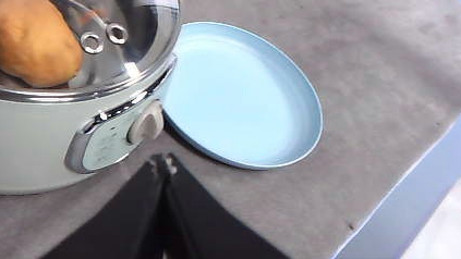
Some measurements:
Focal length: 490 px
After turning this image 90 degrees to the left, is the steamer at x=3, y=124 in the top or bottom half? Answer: bottom
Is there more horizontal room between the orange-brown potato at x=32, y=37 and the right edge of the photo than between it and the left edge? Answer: yes
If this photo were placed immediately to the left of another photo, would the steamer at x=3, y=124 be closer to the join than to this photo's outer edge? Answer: no
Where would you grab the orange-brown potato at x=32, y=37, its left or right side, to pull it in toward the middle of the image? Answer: right
